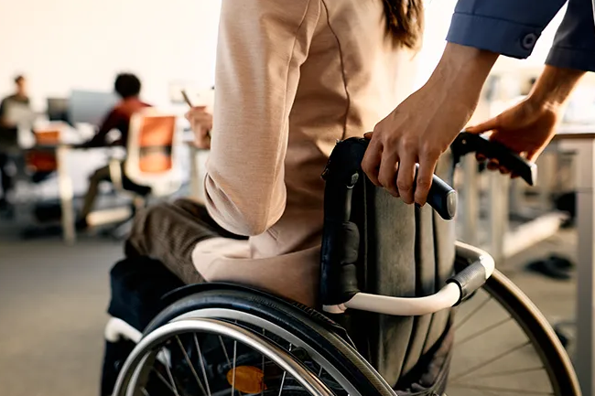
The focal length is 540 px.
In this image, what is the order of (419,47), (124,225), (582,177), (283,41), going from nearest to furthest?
(283,41) < (419,47) < (582,177) < (124,225)

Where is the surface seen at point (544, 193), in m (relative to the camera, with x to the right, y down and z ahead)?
(2.00, -0.04, 4.44)

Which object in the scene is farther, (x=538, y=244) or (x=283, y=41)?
(x=538, y=244)

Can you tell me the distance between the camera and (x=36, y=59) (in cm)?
611

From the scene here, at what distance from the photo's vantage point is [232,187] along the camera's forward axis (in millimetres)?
658

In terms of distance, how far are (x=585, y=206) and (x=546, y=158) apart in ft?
9.89

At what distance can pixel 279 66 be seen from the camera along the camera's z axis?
626mm

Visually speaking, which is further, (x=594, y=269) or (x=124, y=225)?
(x=124, y=225)

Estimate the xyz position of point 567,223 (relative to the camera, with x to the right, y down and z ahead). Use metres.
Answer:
(1.78, 0.17, 3.62)

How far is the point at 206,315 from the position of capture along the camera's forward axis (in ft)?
2.38

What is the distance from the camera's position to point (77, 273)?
2947 mm

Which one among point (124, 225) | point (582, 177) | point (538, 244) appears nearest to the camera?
point (582, 177)

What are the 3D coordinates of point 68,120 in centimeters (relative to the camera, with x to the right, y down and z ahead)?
(-211, -72, 491)

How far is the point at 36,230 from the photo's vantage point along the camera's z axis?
166 inches

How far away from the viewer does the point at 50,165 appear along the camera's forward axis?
4948 millimetres

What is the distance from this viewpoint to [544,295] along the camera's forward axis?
2348 mm

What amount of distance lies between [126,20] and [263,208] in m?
6.60

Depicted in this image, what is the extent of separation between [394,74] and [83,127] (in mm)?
6025

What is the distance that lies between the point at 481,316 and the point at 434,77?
1753mm

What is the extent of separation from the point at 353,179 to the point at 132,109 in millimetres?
3363

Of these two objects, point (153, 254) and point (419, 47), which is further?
point (153, 254)

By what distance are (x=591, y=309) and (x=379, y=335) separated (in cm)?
99

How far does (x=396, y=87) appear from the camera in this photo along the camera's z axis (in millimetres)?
799
